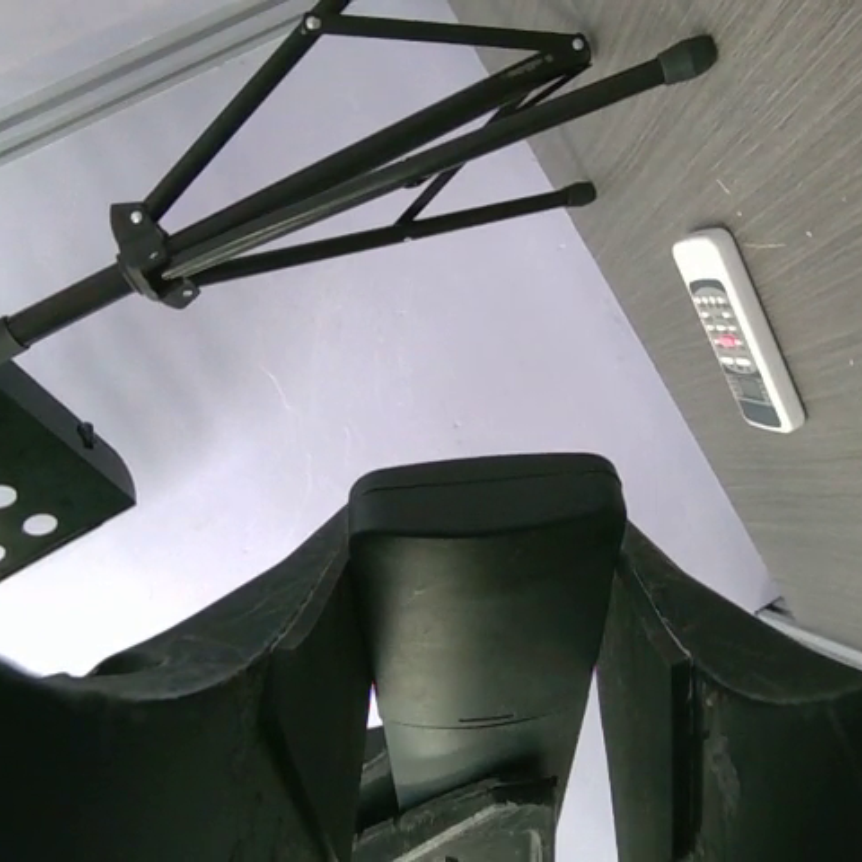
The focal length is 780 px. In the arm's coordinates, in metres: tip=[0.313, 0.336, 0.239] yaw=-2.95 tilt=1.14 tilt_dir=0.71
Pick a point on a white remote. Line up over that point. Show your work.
White remote: at (710, 261)
Where the gripper would land: right of the picture
Error right in the picture ≈ -0.104 m
Error up in the picture ≈ -0.274 m
Picture right, in the arm's axes = (cos(yaw), sin(yaw)) = (cos(-2.95), sin(-2.95)) = (-0.982, -0.190)
Picture up, in the arm's axes = (-sin(yaw), cos(yaw)) = (0.190, -0.982)
Move = error right × picture right + error up × picture up = -0.104 × (-0.982, -0.190) + (-0.274) × (0.190, -0.982) = (0.050, 0.289) m
New position = tip + move = (0.313, 0.336) + (0.050, 0.289) = (0.363, 0.625) m
Distance to move = √(0.050² + 0.289²) = 0.293 m
Lined up before moving (within 0.02 m)? 0.293 ≥ 0.02, so no
